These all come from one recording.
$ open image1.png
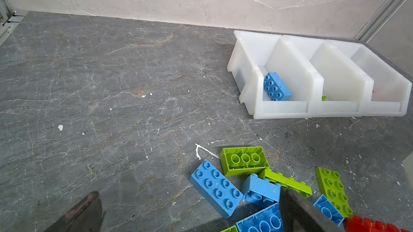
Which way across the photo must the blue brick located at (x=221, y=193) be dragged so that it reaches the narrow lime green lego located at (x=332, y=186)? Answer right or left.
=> right
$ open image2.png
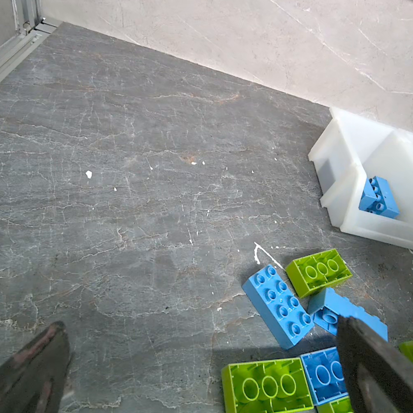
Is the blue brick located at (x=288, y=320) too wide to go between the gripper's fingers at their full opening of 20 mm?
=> Yes.
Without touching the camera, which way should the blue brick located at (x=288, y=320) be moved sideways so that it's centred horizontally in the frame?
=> left
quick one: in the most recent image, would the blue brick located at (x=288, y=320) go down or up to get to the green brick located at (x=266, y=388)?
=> down
